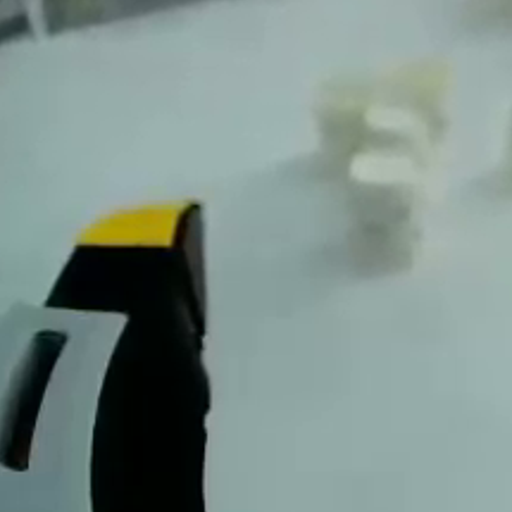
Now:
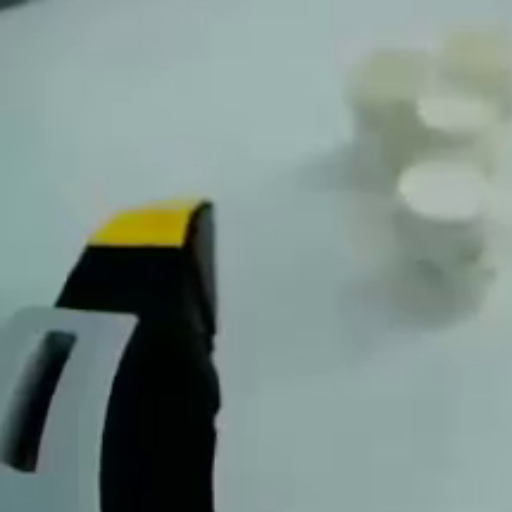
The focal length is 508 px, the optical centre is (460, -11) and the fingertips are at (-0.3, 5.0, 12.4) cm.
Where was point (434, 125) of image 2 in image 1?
[380, 128]
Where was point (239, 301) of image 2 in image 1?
[225, 295]
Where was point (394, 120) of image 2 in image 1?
[348, 128]
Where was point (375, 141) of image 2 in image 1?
[334, 147]
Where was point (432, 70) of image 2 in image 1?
[380, 87]
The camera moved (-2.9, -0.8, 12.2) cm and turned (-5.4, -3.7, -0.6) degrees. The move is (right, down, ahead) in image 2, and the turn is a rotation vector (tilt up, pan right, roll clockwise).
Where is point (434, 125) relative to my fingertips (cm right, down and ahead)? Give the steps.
Match in image 1: (380, 128)
Lens distortion: small
Corrected for the turn = (380, 128) rotated by (5.4, 3.7, 0.6) degrees = (413, 76)
Shift in y = 76 - 125 = -49 px
Pixels from centre = 76 - (-11) = 87 px
Depth = (focal length · move down - pixels from centre · move ahead) / shift = (508 · (-0.8) - 87 · 12.2) / (-49) = (-406.4 - 1061.4) / (-49) = -1467.8 / (-49) = 30.0 cm
Right of the camera ≈ -1.6 cm
Down from the camera ≈ 8.2 cm
Offset = (right, down, depth) - fingertips = (-1.6, 8.2, 30.0) - (-0.3, 5.0, 12.4) = (-1.3, 3.2, 17.6) cm
Is that point where the fingertips would close? no
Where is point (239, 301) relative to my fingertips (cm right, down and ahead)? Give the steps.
Match in image 1: (225, 295)
Lens distortion: too large to triangulate
Estimated depth ≈ 25.0 cm
Right of the camera ≈ -13.8 cm
Down from the camera ≈ 19.4 cm
Offset = (right, down, depth) - fingertips = (-13.8, 19.4, 25.0) - (-0.3, 5.0, 12.4) = (-13.5, 14.4, 12.6) cm
Is that point where the fingertips would close? no
